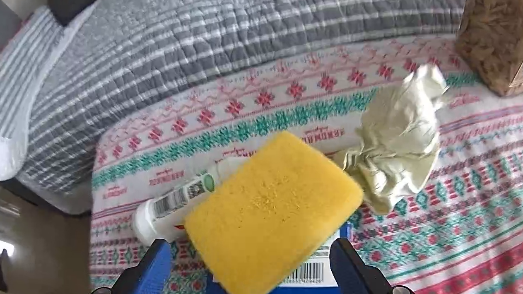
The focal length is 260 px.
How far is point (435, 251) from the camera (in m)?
0.137
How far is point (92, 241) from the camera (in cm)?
23.6
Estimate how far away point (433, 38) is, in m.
0.193
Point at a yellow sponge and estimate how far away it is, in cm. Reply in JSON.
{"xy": [267, 218], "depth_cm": 12.8}
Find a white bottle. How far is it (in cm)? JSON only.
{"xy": [159, 218], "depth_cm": 17.4}
